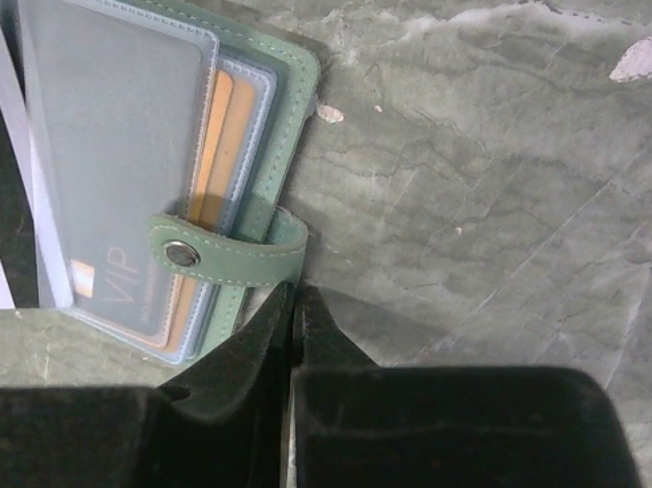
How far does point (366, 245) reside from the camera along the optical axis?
0.143 metres

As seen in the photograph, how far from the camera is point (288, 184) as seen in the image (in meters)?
0.140

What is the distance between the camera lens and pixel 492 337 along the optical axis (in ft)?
0.483

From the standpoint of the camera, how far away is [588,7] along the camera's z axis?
0.365ft

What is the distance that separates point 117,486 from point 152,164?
0.365ft

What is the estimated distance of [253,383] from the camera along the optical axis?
0.257 ft

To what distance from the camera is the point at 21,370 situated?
0.186 metres

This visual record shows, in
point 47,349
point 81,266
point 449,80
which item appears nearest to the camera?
point 449,80

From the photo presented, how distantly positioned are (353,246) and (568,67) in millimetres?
68

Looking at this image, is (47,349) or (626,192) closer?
(626,192)

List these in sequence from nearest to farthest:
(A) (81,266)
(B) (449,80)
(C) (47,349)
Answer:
(B) (449,80)
(A) (81,266)
(C) (47,349)

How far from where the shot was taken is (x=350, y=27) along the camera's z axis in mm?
121

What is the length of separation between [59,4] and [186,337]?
93 millimetres

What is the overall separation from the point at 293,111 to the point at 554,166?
6.4 centimetres

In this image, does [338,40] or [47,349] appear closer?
[338,40]

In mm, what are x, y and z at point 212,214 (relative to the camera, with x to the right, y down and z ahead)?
(-30, -8, 136)

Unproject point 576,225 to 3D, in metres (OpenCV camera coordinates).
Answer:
(0.062, -0.005, 0.131)

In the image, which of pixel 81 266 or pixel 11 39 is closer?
pixel 11 39

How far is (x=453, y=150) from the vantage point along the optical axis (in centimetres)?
12.9

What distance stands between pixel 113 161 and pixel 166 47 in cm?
3.3

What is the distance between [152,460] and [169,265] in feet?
0.356

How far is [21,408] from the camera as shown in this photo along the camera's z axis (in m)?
0.033

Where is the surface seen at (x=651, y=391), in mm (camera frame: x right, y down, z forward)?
(90, 41, 145)
